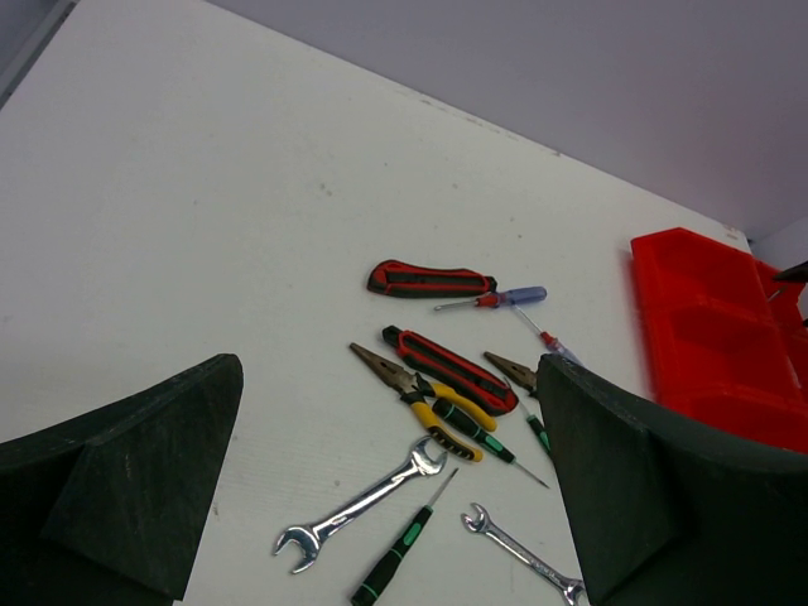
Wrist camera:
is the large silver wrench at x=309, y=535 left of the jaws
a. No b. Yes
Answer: b.
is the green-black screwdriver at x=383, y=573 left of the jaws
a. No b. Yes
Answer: b.
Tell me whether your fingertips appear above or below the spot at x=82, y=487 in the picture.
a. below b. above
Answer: b.
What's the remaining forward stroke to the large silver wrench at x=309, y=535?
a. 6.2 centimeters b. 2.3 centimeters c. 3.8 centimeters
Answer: b.
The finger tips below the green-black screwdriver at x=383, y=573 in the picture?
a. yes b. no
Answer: b.
